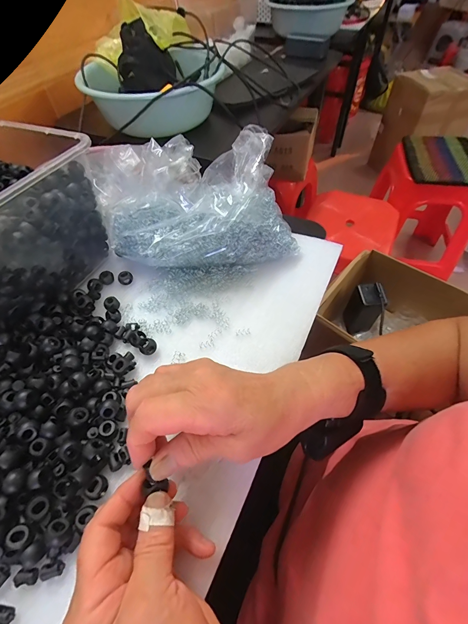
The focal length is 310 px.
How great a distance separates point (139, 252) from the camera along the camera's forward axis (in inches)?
15.01

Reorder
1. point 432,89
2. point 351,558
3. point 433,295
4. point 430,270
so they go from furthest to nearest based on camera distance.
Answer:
point 432,89
point 430,270
point 433,295
point 351,558

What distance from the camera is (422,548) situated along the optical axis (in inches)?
7.50

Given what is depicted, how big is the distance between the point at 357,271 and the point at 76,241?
0.529 meters

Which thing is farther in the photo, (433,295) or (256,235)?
(433,295)

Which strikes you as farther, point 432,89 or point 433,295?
point 432,89

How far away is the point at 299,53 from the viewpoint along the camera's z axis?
3.059 ft

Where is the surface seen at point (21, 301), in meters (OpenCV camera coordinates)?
(-0.224, -0.011, 0.325)

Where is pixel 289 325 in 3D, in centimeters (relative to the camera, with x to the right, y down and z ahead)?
(6.3, 1.5, 35.1)

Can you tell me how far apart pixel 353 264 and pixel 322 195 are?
0.406 meters

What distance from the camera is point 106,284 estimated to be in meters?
0.391

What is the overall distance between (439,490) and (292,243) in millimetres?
291

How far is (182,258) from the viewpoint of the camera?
36.3cm

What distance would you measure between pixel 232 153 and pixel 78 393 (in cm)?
31.4

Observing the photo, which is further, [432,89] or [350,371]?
[432,89]

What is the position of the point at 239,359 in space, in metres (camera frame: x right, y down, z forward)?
(0.006, 0.050, 0.322)

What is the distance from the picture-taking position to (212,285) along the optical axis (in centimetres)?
37.8

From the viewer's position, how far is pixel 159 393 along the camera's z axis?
7.99 inches

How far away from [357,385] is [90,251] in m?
0.342

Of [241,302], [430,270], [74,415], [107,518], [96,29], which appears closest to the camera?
[107,518]

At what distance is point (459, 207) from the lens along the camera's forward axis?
1079 mm

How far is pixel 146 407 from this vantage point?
7.68 inches

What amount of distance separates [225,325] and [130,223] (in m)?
0.172
